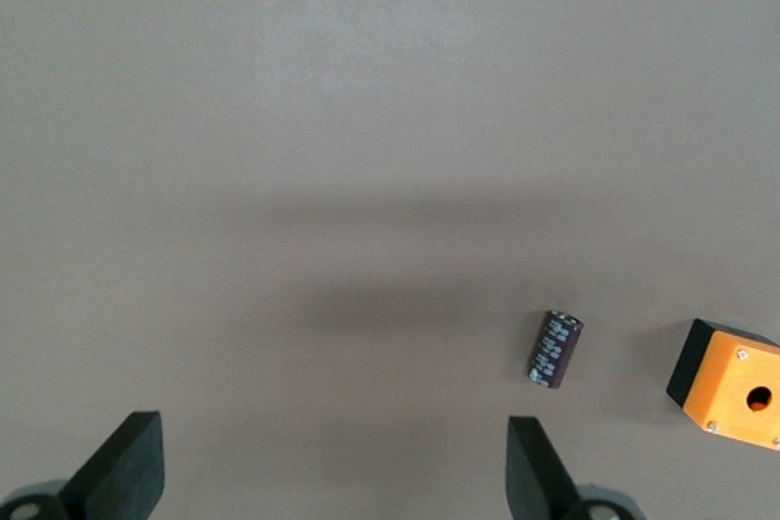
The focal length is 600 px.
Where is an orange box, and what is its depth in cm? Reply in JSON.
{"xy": [748, 384], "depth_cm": 47.0}
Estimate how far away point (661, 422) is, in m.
0.542
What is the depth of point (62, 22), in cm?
47.7
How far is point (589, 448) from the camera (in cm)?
54.6
